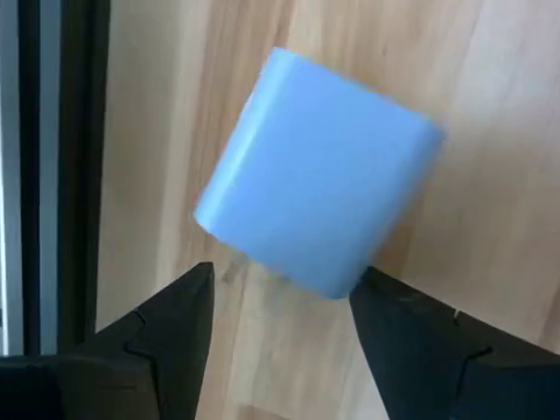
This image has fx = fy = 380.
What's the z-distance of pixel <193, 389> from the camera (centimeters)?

8.0

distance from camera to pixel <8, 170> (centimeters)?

10.4

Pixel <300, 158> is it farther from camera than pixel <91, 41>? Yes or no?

No.

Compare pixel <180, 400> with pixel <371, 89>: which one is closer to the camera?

pixel <180, 400>

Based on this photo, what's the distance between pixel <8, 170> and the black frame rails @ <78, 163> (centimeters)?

1.9

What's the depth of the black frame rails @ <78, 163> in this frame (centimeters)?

11.1

